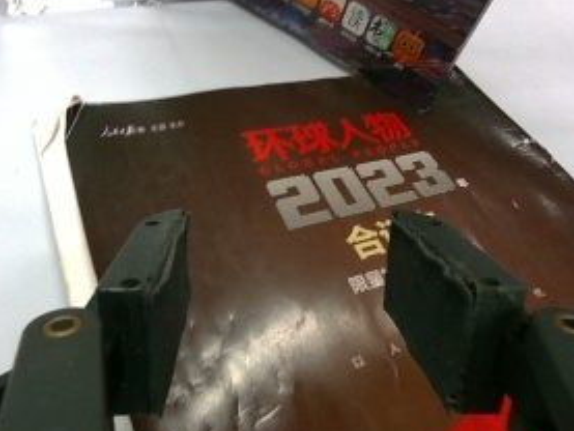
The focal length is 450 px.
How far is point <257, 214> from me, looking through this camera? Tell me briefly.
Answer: I'd say 0.162 m.
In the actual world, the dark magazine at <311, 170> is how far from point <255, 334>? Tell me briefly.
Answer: About 0.073 m apart.
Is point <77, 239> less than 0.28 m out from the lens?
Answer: Yes
